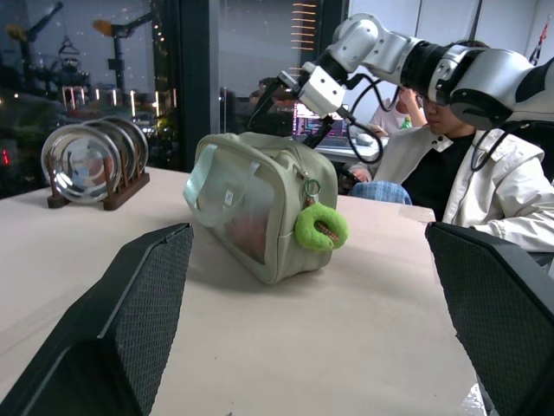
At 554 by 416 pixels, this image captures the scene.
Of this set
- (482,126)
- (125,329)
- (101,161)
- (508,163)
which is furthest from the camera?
(508,163)

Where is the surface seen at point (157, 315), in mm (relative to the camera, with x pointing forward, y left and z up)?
(75, 27, -24)

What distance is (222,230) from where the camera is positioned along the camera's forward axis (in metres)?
0.468

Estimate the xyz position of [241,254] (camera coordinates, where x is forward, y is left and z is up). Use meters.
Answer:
(0.440, 0.048, -0.058)

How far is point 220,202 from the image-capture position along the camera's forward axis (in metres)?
0.427

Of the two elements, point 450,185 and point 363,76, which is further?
point 450,185

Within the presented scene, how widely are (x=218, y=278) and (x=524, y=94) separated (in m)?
0.376

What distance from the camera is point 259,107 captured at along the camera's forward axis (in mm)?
472

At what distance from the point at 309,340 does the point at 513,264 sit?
278 millimetres

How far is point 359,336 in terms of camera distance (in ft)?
1.082

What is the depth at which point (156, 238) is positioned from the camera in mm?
82

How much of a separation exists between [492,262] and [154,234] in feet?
0.260

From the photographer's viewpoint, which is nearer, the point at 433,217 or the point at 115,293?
the point at 115,293

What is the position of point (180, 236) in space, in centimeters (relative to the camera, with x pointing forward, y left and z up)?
(9.1, 2.6, -0.7)

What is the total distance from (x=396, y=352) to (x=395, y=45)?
0.343 meters

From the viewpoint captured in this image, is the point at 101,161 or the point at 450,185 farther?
the point at 450,185

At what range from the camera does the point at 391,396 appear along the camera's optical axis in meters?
0.266

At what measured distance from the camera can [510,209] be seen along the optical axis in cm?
86.0

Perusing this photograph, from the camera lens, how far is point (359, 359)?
30.3 centimetres

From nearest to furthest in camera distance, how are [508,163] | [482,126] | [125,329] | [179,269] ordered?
[125,329], [179,269], [482,126], [508,163]

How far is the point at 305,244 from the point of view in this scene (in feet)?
1.278

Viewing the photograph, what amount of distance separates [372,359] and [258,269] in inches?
6.60

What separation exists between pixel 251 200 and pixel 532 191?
808 mm
